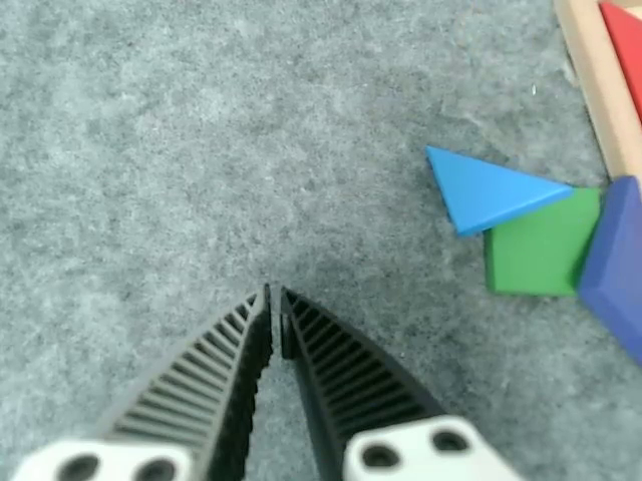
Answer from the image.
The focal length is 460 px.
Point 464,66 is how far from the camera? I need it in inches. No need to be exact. About 6 inches.
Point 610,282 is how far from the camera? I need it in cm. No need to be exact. About 13 centimetres.
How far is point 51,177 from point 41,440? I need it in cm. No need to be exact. About 8 centimetres.
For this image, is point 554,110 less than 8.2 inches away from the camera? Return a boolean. True
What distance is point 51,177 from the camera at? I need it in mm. About 151 millimetres.
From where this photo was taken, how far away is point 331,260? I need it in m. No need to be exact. About 0.14 metres.
